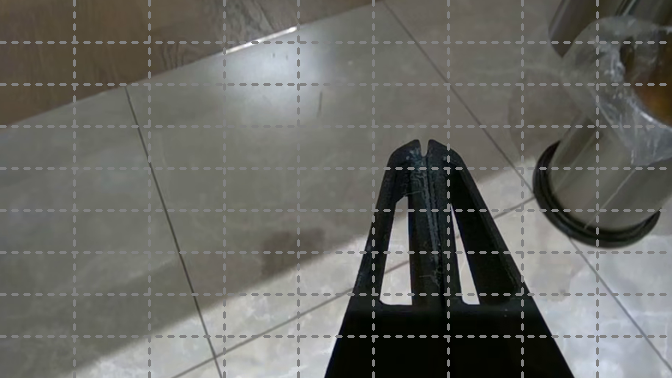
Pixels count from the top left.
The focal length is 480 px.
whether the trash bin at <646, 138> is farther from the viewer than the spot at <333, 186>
no
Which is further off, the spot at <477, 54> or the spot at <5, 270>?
The spot at <477, 54>.
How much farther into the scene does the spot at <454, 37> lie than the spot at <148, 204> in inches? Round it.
7 inches behind.
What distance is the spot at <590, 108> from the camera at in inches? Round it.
24 inches or so.
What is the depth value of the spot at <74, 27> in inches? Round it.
Somewhere near 45 inches.
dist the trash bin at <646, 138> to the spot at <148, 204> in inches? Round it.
I get 31 inches.
